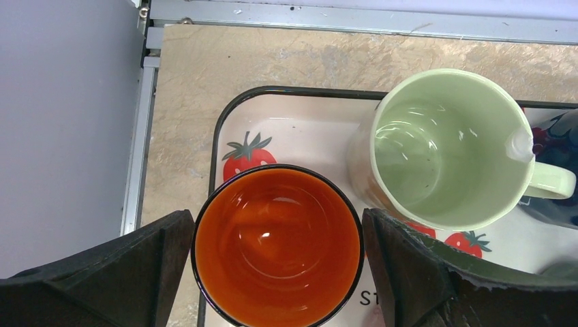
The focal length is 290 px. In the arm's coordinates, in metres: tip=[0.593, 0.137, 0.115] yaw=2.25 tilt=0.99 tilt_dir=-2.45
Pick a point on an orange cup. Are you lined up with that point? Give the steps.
Orange cup: at (277, 251)
Going straight down, the gripper lands at: (281, 215)
Offset right in the picture: about -0.001 m
Offset up in the picture: about -0.022 m
Picture right, in the arm's axes = (cos(yaw), sin(yaw)) = (cos(2.25), sin(2.25)) = (-0.628, 0.778)
Picture up, in the arm's axes = (-sin(yaw), cos(yaw)) = (-0.778, -0.628)
Move = offset right * picture right + offset up * picture up = -0.001 * (-0.628, 0.778) + (-0.022) * (-0.778, -0.628) = (0.018, 0.013) m
New position = tip + move = (0.593, 0.137) + (0.018, 0.013) = (0.611, 0.150) m
Distance to move = sqrt(0.018^2 + 0.013^2) = 0.022 m
Lined up (within 0.02 m)? 0.022 >= 0.02, so no
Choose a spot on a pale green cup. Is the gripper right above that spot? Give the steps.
Pale green cup: at (444, 168)
Going straight down, the gripper lands at: (281, 215)
Offset right in the picture: about 0.124 m
Offset up in the picture: about 0.036 m
Picture right, in the arm's axes = (cos(yaw), sin(yaw)) = (cos(2.25), sin(2.25)) = (-0.628, 0.778)
Picture up, in the arm's axes = (-sin(yaw), cos(yaw)) = (-0.778, -0.628)
Move = offset right * picture right + offset up * picture up = 0.124 * (-0.628, 0.778) + 0.036 * (-0.778, -0.628) = (-0.106, 0.074) m
New position = tip + move = (0.593, 0.137) + (-0.106, 0.074) = (0.487, 0.211) m
Distance to move = sqrt((-0.106)^2 + 0.074^2) = 0.129 m
Lined up (within 0.02 m)? 0.129 >= 0.02, so no
